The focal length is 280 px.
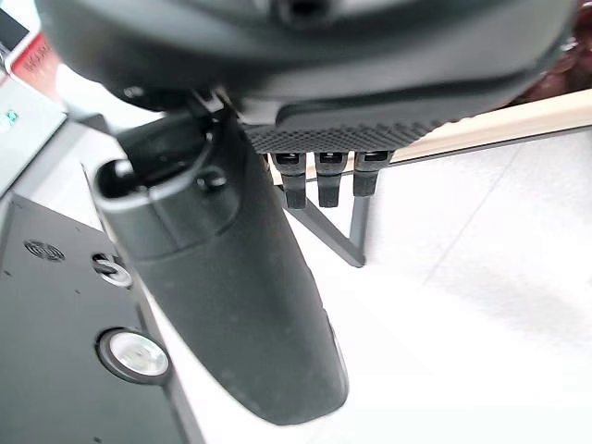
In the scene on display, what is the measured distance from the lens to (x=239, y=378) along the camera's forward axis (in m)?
0.07

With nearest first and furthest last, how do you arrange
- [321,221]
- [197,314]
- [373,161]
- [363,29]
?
1. [363,29]
2. [197,314]
3. [373,161]
4. [321,221]

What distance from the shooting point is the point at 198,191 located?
50 mm

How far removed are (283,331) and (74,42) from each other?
6.4 centimetres

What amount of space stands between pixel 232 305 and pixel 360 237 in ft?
1.78

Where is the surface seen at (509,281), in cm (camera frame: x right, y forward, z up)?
(33.5, 42.5, -8.0)

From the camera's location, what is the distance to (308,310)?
0.07 meters

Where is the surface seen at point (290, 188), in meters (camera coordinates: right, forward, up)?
(-0.001, 0.175, 0.027)

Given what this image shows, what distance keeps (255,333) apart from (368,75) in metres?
0.06

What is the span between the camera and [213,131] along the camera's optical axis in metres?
0.05

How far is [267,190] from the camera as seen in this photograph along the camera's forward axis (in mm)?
61

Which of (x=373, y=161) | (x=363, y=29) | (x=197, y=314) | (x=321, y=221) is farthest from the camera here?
(x=321, y=221)

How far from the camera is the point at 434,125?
61 millimetres

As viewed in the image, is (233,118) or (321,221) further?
(321,221)

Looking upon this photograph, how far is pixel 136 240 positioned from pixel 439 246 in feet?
1.78

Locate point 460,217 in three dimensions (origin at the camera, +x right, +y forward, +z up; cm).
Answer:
(30.8, 50.8, 2.2)

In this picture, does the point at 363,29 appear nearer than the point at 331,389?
Yes

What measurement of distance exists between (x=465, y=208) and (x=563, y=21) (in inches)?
21.58

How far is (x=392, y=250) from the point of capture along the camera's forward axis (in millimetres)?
546

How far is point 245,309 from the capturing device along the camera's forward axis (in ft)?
0.20

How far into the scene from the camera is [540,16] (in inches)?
1.49

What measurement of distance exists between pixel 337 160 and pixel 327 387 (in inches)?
4.46
